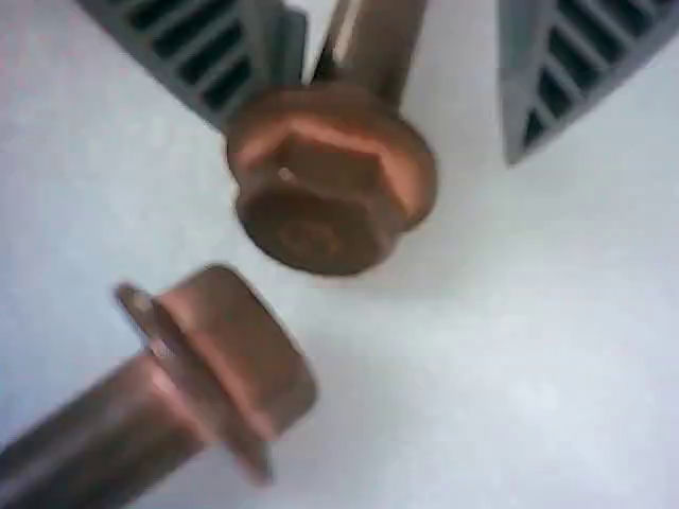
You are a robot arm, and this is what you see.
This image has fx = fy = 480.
**Question:** For this image, determine the depth of the point at (543,309). (Unit: cm) Just the number.
**Answer:** 13.9

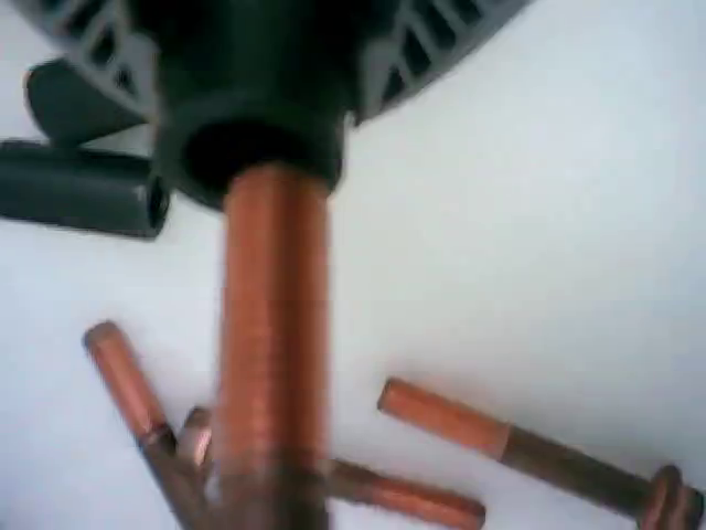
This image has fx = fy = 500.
**Question:** For this image, determine the depth of the point at (504,497). (Unit: cm) Just the number.
**Answer:** 19.8

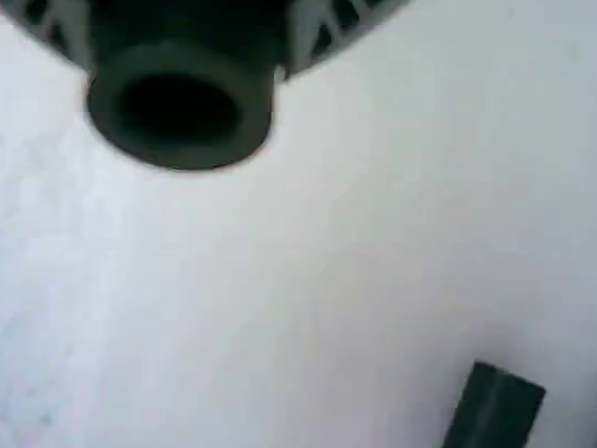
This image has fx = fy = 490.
**Question:** For this image, determine the depth of the point at (481,337). (Unit: cm) Just the number.
**Answer:** 25.5

